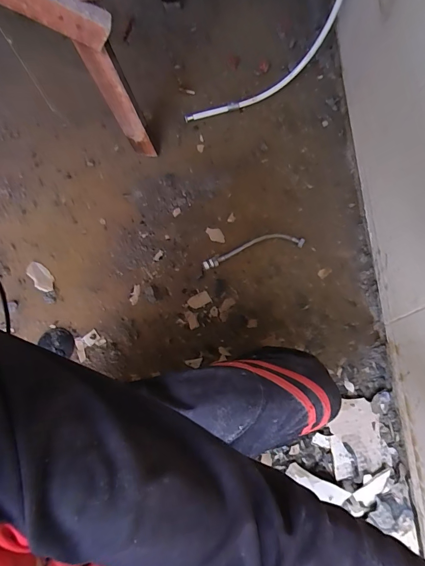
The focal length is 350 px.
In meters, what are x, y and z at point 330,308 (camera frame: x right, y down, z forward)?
(0.263, 0.058, 0.780)

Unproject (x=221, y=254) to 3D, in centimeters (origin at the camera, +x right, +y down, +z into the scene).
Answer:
(2.0, -6.8, 82.4)

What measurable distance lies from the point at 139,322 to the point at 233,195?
37.6 centimetres

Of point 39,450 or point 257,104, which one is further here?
point 257,104

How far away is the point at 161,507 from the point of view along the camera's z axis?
0.624ft

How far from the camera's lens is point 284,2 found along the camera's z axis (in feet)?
3.563

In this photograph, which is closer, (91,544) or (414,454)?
(91,544)

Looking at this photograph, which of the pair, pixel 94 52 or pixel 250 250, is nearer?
pixel 94 52

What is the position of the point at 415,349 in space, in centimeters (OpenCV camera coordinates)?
(34.5, 11.4, 59.2)

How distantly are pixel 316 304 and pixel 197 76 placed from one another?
686 millimetres

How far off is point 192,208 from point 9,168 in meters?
0.475

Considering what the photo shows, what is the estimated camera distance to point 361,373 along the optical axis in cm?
72.8

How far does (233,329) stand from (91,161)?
548 mm

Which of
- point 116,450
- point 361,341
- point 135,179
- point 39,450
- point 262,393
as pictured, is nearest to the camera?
point 39,450

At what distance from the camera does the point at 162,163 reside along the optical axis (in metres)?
0.874

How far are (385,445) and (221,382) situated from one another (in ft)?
1.345

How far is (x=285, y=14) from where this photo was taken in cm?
111.4

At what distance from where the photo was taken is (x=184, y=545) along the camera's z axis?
191mm

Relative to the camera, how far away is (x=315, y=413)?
1.650 ft

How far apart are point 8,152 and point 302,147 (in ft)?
2.448

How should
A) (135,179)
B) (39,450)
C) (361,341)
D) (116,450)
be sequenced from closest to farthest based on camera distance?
(39,450)
(116,450)
(361,341)
(135,179)

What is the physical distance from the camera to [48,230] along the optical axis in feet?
2.768

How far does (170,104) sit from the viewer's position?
93.3 centimetres
